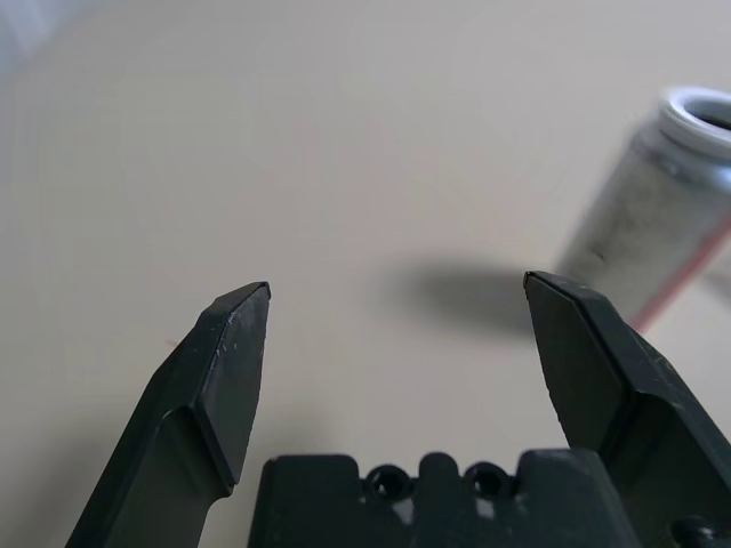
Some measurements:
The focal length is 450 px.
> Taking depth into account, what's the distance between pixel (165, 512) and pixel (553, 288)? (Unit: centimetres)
Looks like 9.4 centimetres.
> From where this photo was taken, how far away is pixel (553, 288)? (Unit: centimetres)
I'd say 11.0 centimetres.
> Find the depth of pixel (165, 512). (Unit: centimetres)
7.3 centimetres.
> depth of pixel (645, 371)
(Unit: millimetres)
It's 80 millimetres away.
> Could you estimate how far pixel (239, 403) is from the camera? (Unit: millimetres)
The depth is 97 millimetres.
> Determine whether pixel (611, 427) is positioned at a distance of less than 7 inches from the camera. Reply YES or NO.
YES.
